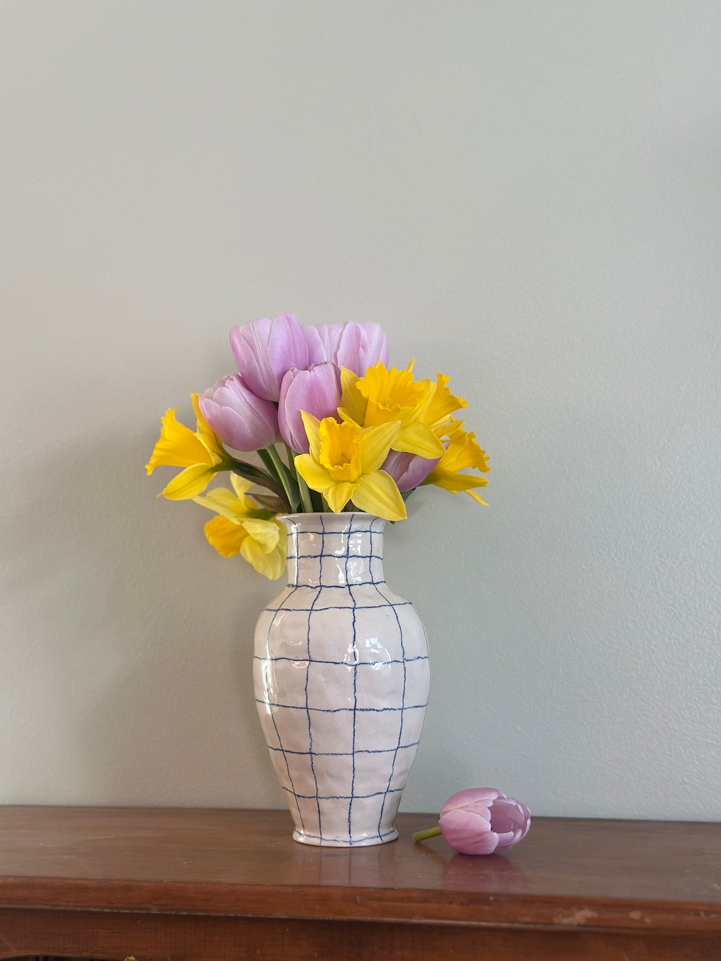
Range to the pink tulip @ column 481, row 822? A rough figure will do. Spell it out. Seventy-five centimetres
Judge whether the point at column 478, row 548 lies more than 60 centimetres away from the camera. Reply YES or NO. YES
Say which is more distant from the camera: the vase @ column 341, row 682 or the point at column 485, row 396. The point at column 485, row 396
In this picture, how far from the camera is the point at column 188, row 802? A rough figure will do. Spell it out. Ninety-four centimetres
